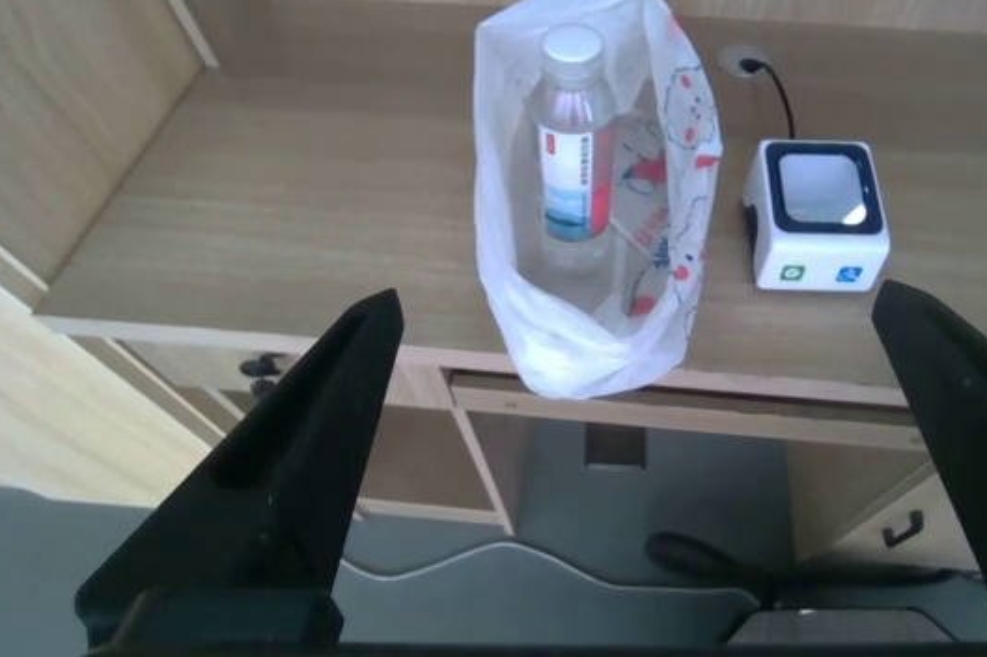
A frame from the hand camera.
With respect to the bag located at (592, 351), what is the relative position of the bottle located at (571, 99) along the camera's left/right, up/down and forward/back axes? Left by 0.013 m, up by 0.151 m, back by 0.024 m
Is the bottle less than 0.03 m wide from edge to edge? Yes or no? No
